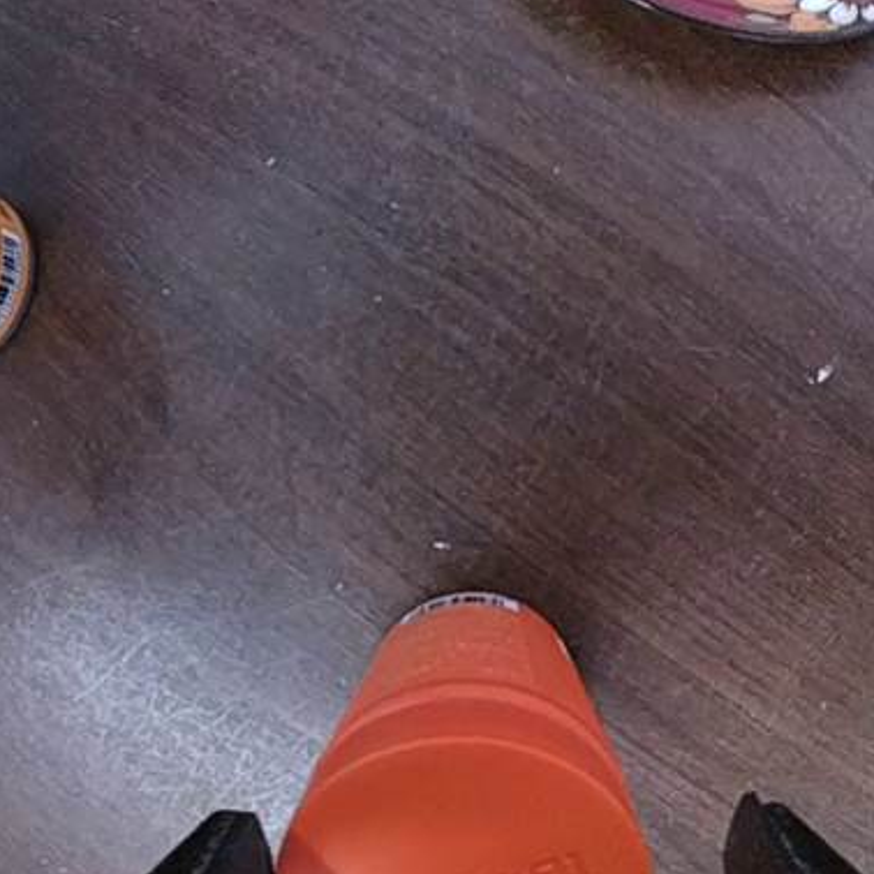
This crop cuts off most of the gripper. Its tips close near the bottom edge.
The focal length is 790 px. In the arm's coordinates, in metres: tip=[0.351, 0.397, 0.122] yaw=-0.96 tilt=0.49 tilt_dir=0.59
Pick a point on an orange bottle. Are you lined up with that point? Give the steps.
Orange bottle: pixel (465, 856)
Going straight down, the gripper lands at: (497, 853)
Offset right in the picture ≈ -0.004 m
Offset up in the picture ≈ 0.001 m
Picture right, in the arm's axes = (cos(yaw), sin(yaw)) = (cos(-0.96), sin(-0.96)) = (0.574, -0.819)
Picture up, in the arm's axes = (-sin(yaw), cos(yaw)) = (0.819, 0.574)
Move = offset right * picture right + offset up * picture up = -0.004 * (0.574, -0.819) + 0.001 * (0.819, 0.574) = (-0.001, 0.004) m
Goal = tip + move = (0.351, 0.397) + (-0.001, 0.004) = (0.350, 0.401) m
Distance to move = sqrt((-0.001)^2 + 0.004^2) = 0.004 m
Lined up (within 0.02 m)? 0.004 < 0.02, so yes
